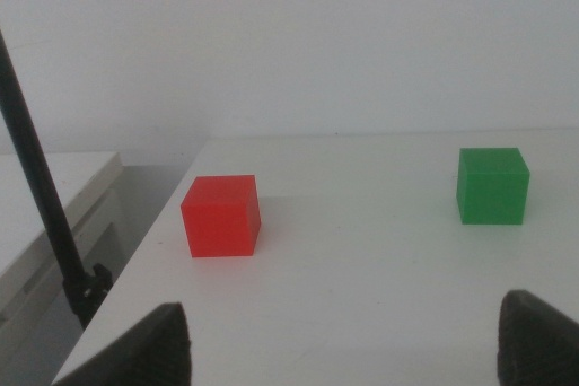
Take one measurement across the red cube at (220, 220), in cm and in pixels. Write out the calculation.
True span ~ 6.8 cm
Endpoints: (219, 177), (222, 256)
Span in pixels = sqrt((222 - 219)**2 + (256 - 177)**2) = 79 px
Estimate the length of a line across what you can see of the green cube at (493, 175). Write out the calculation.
True span ~ 7.0 cm
Endpoints: (493, 148), (493, 224)
Span in pixels = 224 - 148 = 76 px
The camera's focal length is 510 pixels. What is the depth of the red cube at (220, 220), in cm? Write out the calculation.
Depth = focal length * true span / span in pixels = 510 * 6.8 / 79 = 43.9 cm
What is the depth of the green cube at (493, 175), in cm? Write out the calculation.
Depth = focal length * true span / span in pixels = 510 * 7.0 / 76 = 47.0 cm
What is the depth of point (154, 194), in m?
0.711
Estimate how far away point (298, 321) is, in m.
0.364
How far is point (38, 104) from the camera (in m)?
0.655
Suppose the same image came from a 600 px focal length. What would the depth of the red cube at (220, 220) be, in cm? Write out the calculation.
Depth = focal length * true span / span in pixels = 600 * 6.8 / 79 = 51.6 cm
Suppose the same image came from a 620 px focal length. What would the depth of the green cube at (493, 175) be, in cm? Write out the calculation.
Depth = focal length * true span / span in pixels = 620 * 7.0 / 76 = 57.1 cm
